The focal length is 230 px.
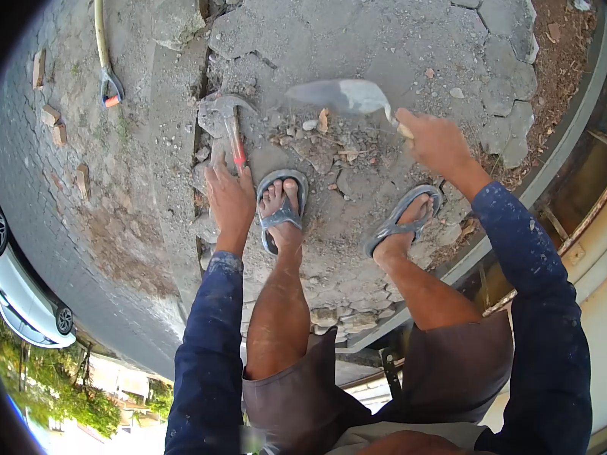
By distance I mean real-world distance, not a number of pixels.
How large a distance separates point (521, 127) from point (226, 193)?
0.680m

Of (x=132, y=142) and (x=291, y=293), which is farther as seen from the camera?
(x=132, y=142)

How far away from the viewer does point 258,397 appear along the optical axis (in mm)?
203

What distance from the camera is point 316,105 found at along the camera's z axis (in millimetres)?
382

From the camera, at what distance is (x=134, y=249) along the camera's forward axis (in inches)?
48.66

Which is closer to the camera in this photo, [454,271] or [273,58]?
[273,58]

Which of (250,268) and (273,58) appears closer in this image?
(273,58)

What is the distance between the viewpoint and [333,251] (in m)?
0.691

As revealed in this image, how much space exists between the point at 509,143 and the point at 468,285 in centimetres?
140.4

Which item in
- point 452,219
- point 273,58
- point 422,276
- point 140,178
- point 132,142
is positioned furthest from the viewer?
point 140,178

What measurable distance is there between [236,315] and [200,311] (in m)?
0.057

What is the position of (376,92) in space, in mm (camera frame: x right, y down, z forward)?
(113, -220, 320)

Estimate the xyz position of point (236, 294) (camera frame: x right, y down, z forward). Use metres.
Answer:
(-0.104, 0.102, 0.338)

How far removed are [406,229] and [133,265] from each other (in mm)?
1740

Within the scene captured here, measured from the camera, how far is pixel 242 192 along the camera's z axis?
1.234 feet

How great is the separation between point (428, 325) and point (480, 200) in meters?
0.223

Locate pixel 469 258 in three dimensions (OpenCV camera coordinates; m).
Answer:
(0.650, 0.123, 0.748)

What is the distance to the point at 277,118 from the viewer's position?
0.409 meters

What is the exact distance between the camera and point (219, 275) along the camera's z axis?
330 mm

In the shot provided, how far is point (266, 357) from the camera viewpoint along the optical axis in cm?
25.9

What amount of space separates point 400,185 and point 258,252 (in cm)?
45.2

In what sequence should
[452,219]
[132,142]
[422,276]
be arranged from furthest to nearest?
1. [132,142]
2. [452,219]
3. [422,276]

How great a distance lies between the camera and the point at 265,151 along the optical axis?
1.597ft
